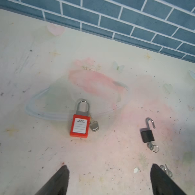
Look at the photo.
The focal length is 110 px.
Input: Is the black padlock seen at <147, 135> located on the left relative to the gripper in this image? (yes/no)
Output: no
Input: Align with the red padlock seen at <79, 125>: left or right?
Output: left
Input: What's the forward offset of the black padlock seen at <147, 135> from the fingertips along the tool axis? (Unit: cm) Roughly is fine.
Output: about 17 cm
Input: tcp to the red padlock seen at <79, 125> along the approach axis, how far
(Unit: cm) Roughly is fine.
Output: about 14 cm
